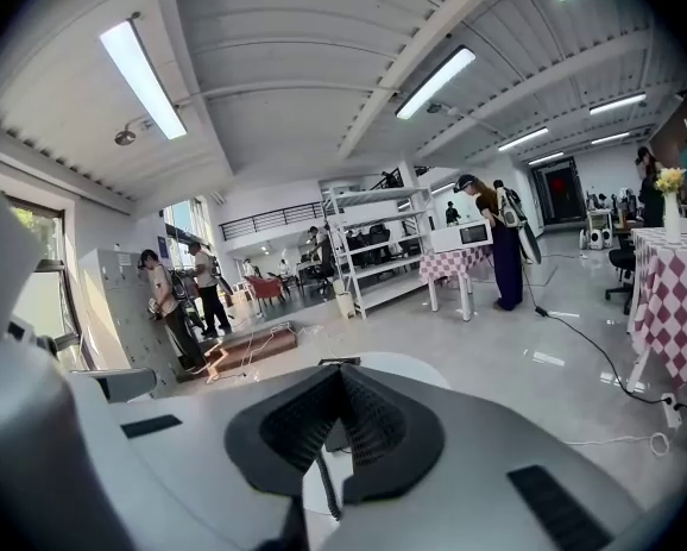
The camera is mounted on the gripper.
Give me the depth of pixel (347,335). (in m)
2.21 m

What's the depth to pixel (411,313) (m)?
2.30 m

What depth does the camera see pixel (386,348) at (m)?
1.71 m

